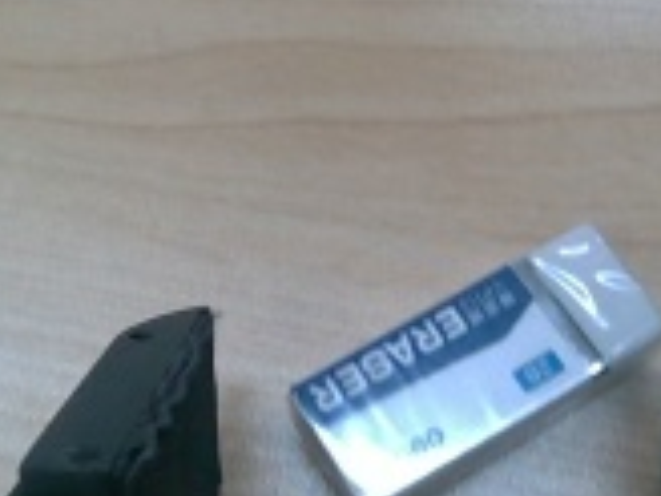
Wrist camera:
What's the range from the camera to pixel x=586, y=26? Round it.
Approx. 0.13 meters.
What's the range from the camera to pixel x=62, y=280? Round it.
Approx. 0.12 meters.
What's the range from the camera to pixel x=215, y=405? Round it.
Approx. 0.10 meters.
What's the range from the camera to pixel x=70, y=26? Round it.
Approx. 0.14 meters.
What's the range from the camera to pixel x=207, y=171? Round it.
Approx. 0.13 meters.
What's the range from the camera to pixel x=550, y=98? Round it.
Approx. 0.13 meters.
